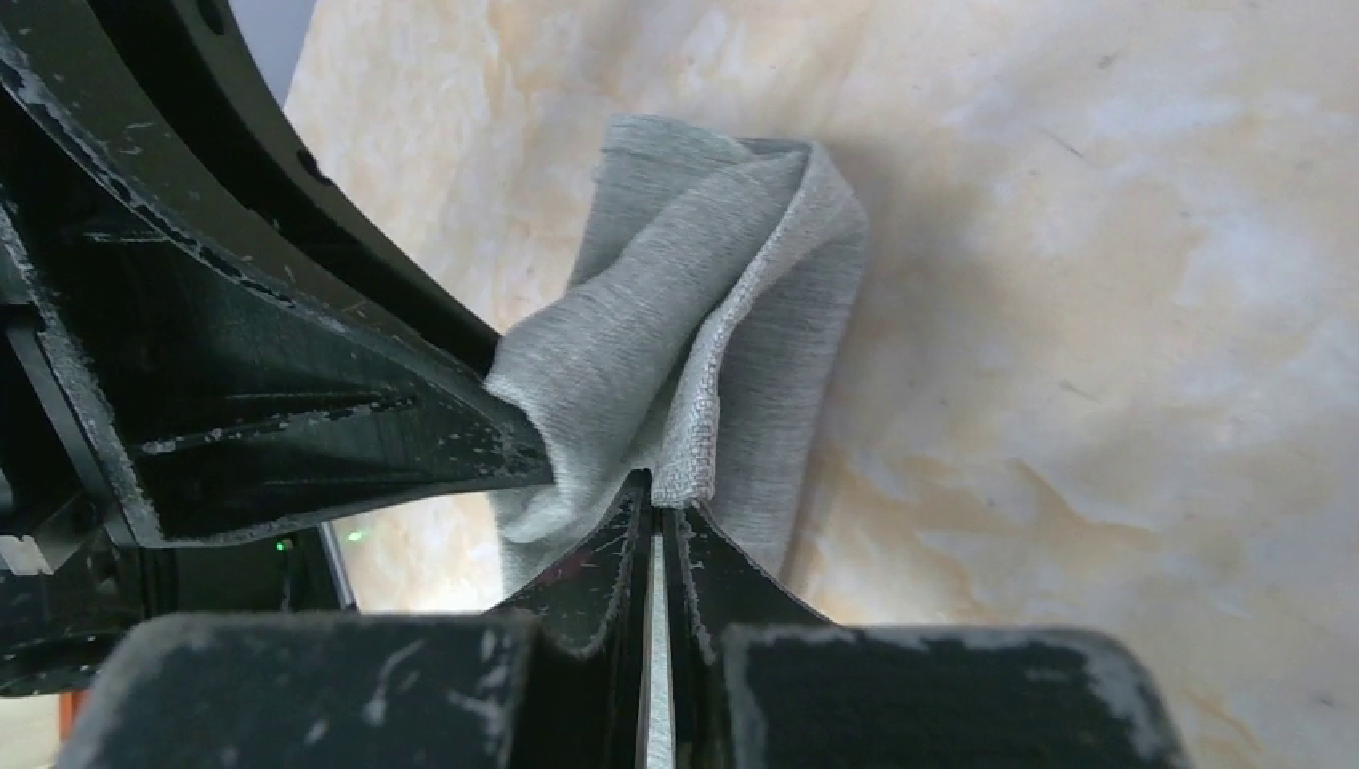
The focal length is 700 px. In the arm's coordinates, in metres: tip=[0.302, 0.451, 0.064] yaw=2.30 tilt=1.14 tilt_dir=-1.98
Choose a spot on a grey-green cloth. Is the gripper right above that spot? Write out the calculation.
Grey-green cloth: pixel (662, 372)
Where the gripper would land: (729, 481)
Gap right in the picture ~ 0.000 m
Gap up in the picture ~ 0.024 m
Picture right, in the arm's axes = (cos(yaw), sin(yaw)) = (cos(2.30), sin(2.30)) = (-0.666, 0.746)
Picture up, in the arm's axes = (-sin(yaw), cos(yaw)) = (-0.746, -0.666)
Move = gap right * picture right + gap up * picture up = 0.000 * (-0.666, 0.746) + 0.024 * (-0.746, -0.666) = (-0.018, -0.016) m
New position = tip + move = (0.302, 0.451) + (-0.018, -0.016) = (0.284, 0.435) m
Distance to move = sqrt((-0.018)**2 + (-0.016)**2) = 0.024 m
Lined up (within 0.02 m)? 0.024 >= 0.02, so no
